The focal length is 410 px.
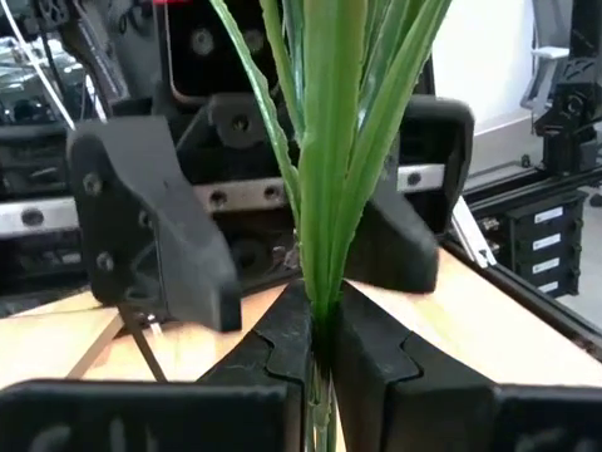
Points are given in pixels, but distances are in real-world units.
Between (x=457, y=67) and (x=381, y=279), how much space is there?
10.415 feet

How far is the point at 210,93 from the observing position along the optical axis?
148mm

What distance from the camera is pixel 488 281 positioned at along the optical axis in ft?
1.637

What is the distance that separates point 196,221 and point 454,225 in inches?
19.86

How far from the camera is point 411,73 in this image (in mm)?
90

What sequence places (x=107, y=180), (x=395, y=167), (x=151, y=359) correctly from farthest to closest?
1. (x=151, y=359)
2. (x=395, y=167)
3. (x=107, y=180)

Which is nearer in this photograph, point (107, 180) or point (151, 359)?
point (107, 180)

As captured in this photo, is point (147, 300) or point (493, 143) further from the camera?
point (493, 143)

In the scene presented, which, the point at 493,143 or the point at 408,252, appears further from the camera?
the point at 493,143

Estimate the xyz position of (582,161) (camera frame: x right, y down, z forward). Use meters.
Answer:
(0.412, -0.095, 0.629)

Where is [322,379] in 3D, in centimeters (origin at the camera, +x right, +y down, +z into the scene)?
(0.5, 3.6, 9.5)

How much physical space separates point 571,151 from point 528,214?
0.376 feet

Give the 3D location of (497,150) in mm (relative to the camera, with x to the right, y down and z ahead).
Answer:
(1399, -543, 3030)

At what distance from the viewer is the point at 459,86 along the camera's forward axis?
295.7 cm

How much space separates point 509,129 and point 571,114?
103.95 inches

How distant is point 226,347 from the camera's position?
0.485 meters

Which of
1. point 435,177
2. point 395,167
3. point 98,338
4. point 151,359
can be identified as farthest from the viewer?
point 151,359

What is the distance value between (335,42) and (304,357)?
6.0 cm

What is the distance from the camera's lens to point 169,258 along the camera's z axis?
102mm

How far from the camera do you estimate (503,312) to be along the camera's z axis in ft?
1.461

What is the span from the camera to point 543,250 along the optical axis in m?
0.648

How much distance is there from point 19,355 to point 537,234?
67.1cm

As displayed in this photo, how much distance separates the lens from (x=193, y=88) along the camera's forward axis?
14.5 centimetres
